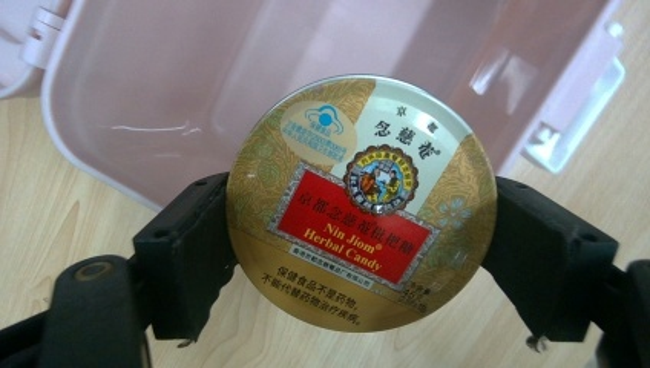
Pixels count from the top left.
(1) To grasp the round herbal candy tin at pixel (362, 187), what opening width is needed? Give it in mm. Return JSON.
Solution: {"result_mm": 68}
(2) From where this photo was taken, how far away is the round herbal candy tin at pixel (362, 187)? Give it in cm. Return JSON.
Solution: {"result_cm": 8.2}
